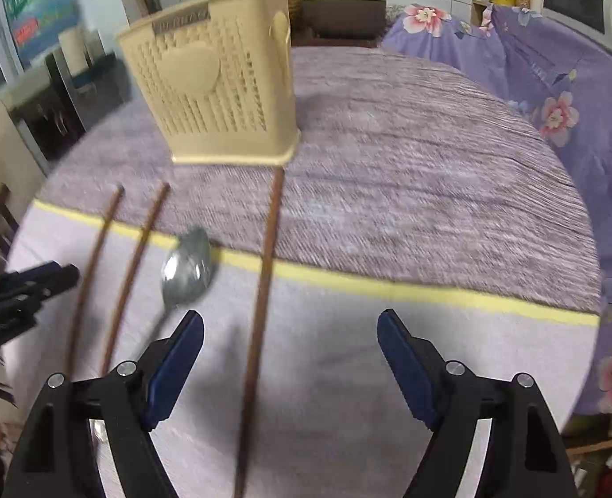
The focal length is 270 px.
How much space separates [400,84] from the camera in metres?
0.328

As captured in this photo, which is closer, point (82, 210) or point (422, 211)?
point (422, 211)

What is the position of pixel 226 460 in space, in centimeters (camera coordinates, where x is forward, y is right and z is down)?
(10.4, -3.8, 10.8)

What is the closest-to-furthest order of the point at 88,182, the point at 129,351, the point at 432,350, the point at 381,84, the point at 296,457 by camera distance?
the point at 432,350 < the point at 296,457 < the point at 129,351 < the point at 88,182 < the point at 381,84

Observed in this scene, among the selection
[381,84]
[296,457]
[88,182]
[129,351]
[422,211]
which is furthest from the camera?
[381,84]

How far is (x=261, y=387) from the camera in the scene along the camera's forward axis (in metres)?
0.128

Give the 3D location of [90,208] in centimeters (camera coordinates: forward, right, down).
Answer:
(23.0, -23.8, -4.3)

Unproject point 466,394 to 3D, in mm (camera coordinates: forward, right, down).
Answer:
(61, 47, 42)

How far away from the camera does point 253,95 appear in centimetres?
17.9

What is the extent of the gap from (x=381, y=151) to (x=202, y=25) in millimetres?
186

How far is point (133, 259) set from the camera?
0.591 feet

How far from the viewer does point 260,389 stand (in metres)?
0.127

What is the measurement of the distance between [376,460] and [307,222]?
0.155m

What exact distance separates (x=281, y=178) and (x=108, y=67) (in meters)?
0.918

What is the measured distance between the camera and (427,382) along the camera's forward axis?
70 millimetres

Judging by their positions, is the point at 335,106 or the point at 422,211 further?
the point at 335,106

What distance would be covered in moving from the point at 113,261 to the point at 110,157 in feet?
0.672

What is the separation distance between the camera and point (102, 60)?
54.1 centimetres

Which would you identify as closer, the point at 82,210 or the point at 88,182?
the point at 82,210

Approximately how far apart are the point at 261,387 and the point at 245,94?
198 millimetres

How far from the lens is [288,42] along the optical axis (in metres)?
0.175

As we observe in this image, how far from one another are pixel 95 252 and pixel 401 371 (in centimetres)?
25.0

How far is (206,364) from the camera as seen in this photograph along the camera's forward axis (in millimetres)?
136
